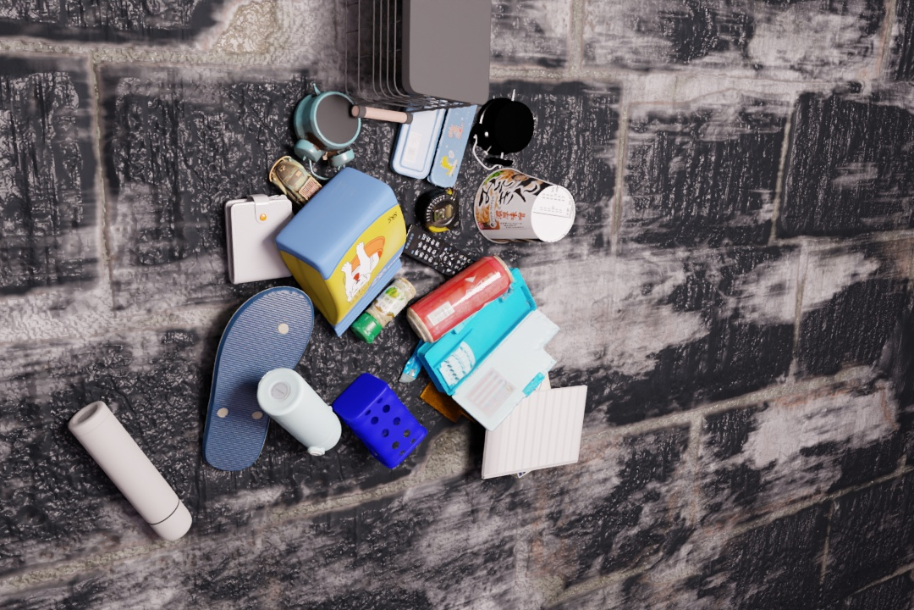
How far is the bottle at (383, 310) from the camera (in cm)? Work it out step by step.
Edge pixels: (410, 282), (357, 337)
Real size parallel to the image plane ≈ 11.6 cm
Size in pixels = √((410 - 357)² + (337 - 282)²) = 76 px
Focal length ≈ 780 px
Distance = focal length × real size / size in pixels = 780 × 11.6 / 76 = 119.1 cm
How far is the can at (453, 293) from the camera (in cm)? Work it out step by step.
Edge pixels: (414, 329), (507, 265)
Real size parallel to the image plane ≈ 17.7 cm
Size in pixels = √((507 - 414)² + (329 - 265)²) = 113 px
Distance = focal length × real size / size in pixels = 780 × 17.7 / 113 = 122.2 cm
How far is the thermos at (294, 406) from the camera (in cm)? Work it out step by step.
Edge pixels: (264, 375), (334, 446)
Real size parallel to the image plane ≈ 14.0 cm
Size in pixels = √((334 - 264)² + (446 - 375)²) = 100 px
Distance = focal length × real size / size in pixels = 780 × 14.0 / 100 = 109.2 cm
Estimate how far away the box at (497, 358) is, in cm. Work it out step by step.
Edge pixels: (431, 380), (530, 293)
Real size parallel to the image plane ≈ 21.6 cm
Size in pixels = √((530 - 431)² + (380 - 293)²) = 132 px
Distance = focal length × real size / size in pixels = 780 × 21.6 / 132 = 127.6 cm
